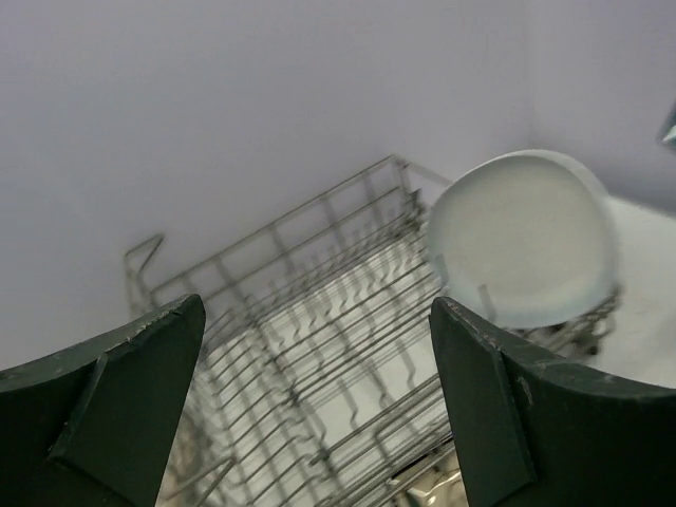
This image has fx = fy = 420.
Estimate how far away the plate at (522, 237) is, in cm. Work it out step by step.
Physical size ≈ 19.2 cm
Edges: (501, 156), (542, 326)
Apparent size = √((542 − 501)² + (326 − 156)²) = 175 px
Depth = focal length × physical size ÷ apparent size = 420 × 19.2 ÷ 175 = 46.1 cm
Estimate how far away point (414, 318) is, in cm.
65.4
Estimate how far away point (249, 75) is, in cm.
59.5
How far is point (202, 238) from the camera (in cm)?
67.5
